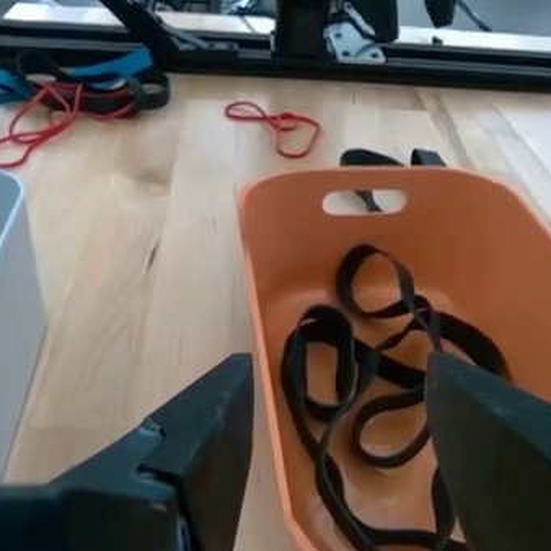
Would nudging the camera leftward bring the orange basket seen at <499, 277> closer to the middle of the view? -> no
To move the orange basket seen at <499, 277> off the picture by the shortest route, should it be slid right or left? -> right
